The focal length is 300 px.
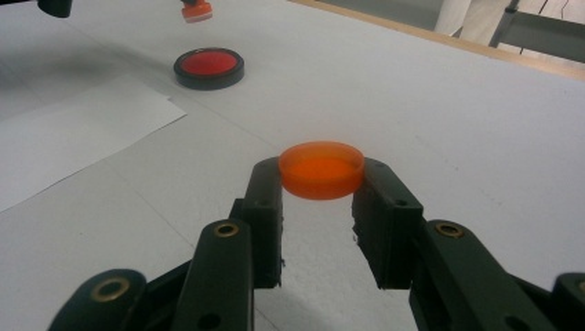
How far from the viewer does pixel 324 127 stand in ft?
0.805

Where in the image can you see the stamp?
(195, 11)

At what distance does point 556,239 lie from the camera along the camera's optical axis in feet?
0.565

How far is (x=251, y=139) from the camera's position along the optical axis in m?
0.231

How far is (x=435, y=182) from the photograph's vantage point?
20.4 cm

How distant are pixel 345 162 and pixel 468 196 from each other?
0.444 feet

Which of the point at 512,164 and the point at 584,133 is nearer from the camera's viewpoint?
the point at 512,164

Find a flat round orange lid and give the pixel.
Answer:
[320, 168]

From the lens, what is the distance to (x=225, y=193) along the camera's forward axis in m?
0.192

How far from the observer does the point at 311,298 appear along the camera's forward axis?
14.5 centimetres

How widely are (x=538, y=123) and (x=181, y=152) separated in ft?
0.980

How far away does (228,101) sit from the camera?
27.0 centimetres

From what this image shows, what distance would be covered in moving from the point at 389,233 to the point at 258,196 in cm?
3.4

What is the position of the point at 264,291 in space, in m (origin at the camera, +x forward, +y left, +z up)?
(0.147, 0.014, -0.062)

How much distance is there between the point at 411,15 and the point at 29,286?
173.4cm

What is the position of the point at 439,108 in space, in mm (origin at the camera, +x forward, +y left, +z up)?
(271, -134, 52)

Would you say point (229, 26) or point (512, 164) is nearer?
point (512, 164)

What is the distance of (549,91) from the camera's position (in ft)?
0.975

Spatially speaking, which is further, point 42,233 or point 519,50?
point 519,50
